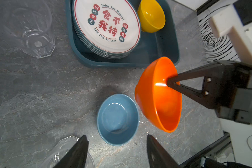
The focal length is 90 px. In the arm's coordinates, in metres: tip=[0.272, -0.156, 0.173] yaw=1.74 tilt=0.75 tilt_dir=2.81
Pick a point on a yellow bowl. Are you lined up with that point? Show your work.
Yellow bowl: at (151, 15)
Going straight down, the gripper lands at: (89, 117)
Offset right in the image ≈ 0.206 m
Offset up in the image ≈ 0.341 m
Image right, in the arm's axes = (cos(yaw), sin(yaw)) = (cos(1.74), sin(1.74)) = (-0.168, 0.986)
Image up, in the arm's axes = (-sin(yaw), cos(yaw)) = (-0.986, -0.168)
Move = offset right * image right + offset up * image up = 0.206 * (-0.168, 0.986) + 0.341 * (-0.986, -0.168) = (-0.371, 0.146) m
Target = tip + move = (0.272, -0.156) + (-0.371, 0.146) = (-0.099, -0.010) m
Length of the move = sqrt((-0.371)^2 + 0.146^2) = 0.399 m
Lined up (within 0.02 m)? 0.399 >= 0.02, so no
